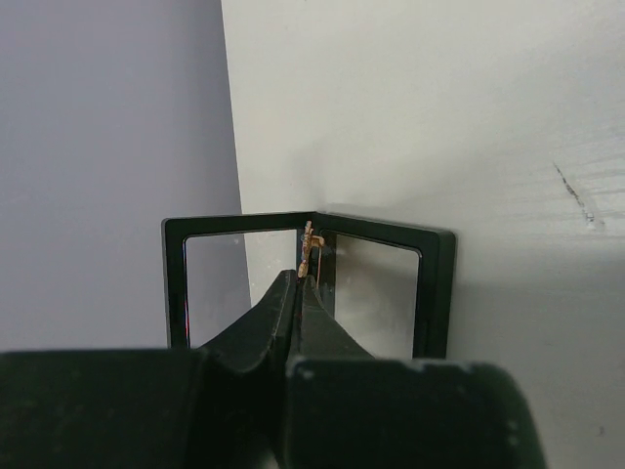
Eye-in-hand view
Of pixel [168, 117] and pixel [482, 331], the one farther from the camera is pixel [168, 117].
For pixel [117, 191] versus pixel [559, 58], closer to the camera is pixel [559, 58].
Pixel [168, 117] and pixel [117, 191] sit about 62 mm from each other.
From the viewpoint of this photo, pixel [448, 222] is 130 mm away.
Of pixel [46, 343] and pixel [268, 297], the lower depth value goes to pixel [268, 297].
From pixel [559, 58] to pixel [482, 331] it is 81 mm.
